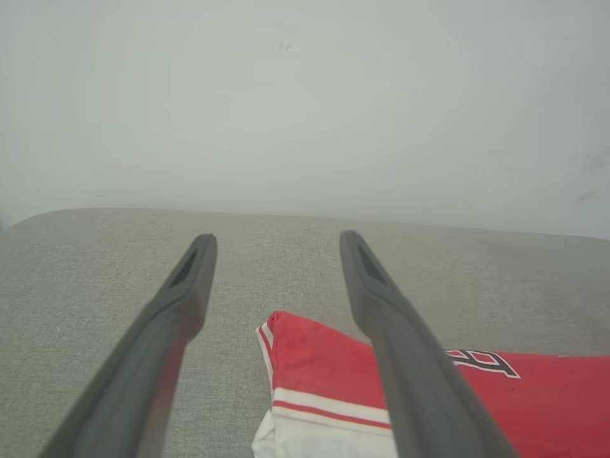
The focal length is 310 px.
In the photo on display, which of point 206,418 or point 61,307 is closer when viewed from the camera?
point 206,418

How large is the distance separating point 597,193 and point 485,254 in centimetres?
54.5

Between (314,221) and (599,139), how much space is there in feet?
2.266

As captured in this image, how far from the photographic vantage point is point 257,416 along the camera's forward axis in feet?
0.766

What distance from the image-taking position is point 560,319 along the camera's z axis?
356 millimetres

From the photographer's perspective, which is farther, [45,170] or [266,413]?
[45,170]

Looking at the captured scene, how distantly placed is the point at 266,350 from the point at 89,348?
15.5cm

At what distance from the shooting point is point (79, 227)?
17.28 inches

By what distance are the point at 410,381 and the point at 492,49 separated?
72.5 centimetres

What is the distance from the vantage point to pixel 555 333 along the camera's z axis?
13.31 inches

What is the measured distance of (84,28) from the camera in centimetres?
52.0

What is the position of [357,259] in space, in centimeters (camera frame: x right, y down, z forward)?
(1.5, 0.9, 9.1)

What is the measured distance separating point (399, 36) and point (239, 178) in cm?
41.8

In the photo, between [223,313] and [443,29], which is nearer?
[223,313]

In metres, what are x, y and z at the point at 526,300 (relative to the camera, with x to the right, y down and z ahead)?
(0.265, 0.086, 0.380)

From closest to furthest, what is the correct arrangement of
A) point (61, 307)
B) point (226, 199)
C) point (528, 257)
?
1. point (61, 307)
2. point (528, 257)
3. point (226, 199)

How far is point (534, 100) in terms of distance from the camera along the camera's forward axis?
0.638m

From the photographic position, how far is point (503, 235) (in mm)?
543

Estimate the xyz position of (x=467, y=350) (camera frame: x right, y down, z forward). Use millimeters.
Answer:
(155, 116, 303)

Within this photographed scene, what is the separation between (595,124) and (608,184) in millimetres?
175

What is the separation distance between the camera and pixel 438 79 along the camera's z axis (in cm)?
60.5

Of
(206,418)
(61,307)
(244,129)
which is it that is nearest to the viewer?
(206,418)

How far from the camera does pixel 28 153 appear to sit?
63.1 cm
